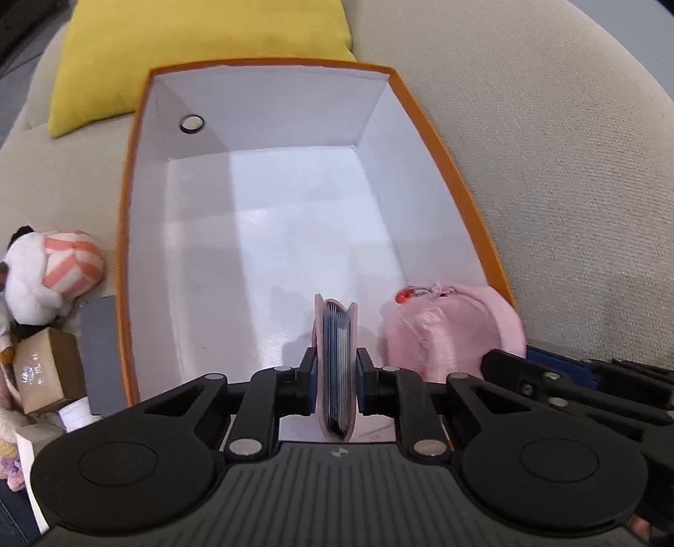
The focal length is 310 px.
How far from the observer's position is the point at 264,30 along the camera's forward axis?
0.915ft

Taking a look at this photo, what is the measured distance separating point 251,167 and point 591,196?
278 mm

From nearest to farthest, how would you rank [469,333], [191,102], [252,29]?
[469,333], [191,102], [252,29]

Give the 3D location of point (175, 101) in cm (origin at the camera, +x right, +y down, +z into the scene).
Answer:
(-13.8, -15.2, 21.1)

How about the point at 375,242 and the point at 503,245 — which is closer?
the point at 503,245

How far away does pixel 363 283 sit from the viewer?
26.2 centimetres

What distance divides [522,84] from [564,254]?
0.113 metres

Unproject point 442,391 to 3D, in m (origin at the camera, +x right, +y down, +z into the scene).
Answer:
(0.033, 0.035, 0.092)

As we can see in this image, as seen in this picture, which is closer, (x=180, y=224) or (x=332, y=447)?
(x=332, y=447)

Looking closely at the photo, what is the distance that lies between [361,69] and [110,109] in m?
0.311

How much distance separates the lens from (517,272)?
172mm

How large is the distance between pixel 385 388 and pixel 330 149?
0.271m

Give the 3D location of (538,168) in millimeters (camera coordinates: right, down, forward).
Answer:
(121, -67, 153)

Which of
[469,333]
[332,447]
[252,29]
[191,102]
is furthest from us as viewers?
[252,29]

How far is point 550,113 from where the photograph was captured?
13.8 centimetres

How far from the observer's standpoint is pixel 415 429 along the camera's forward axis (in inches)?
2.63

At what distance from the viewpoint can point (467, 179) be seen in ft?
0.643

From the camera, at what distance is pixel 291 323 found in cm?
23.9

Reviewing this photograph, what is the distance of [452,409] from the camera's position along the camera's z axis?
85mm

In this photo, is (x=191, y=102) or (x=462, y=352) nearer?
(x=462, y=352)

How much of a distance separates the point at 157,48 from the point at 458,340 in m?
0.413

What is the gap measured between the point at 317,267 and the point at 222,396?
181 mm

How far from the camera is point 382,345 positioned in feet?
0.807
